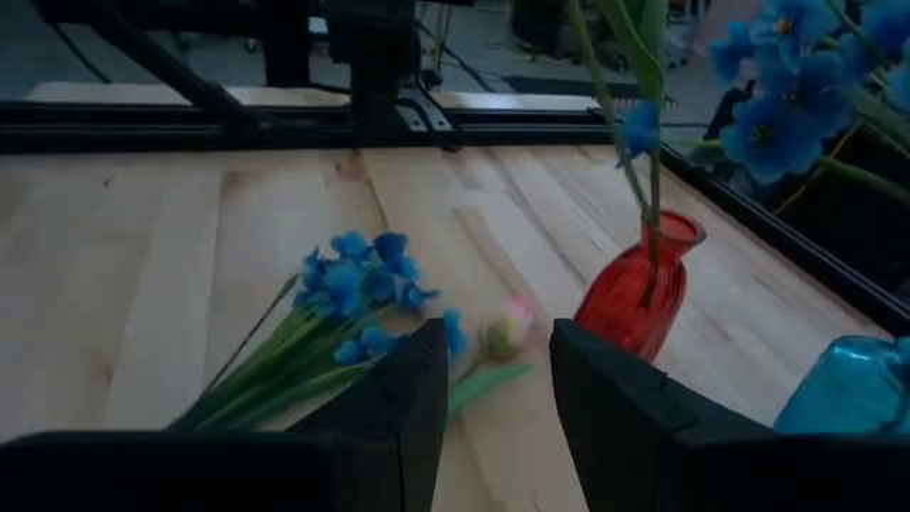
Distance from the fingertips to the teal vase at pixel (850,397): 22.8 cm.
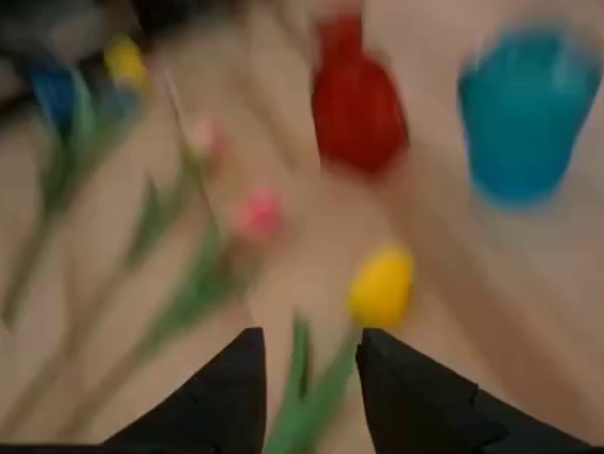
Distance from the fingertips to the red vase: 24.3 cm.
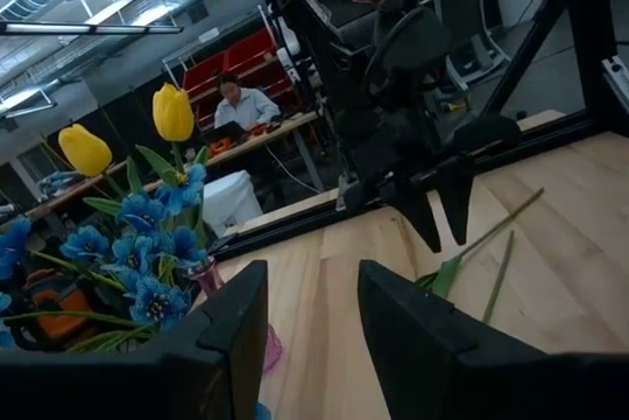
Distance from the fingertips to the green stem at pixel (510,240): 43.8 cm.
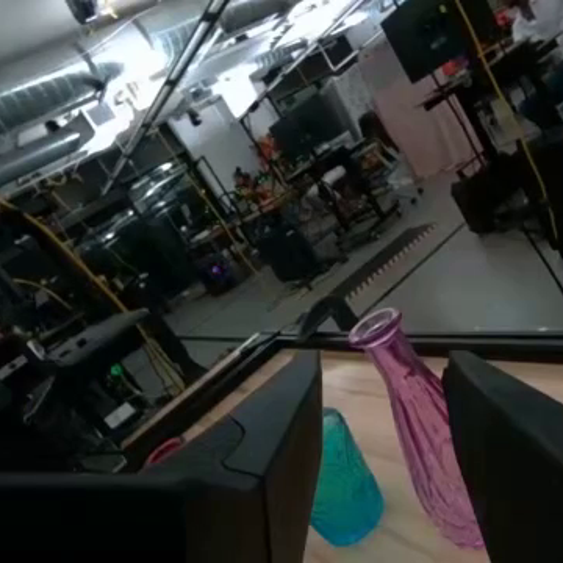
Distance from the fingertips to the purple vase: 19.2 cm.
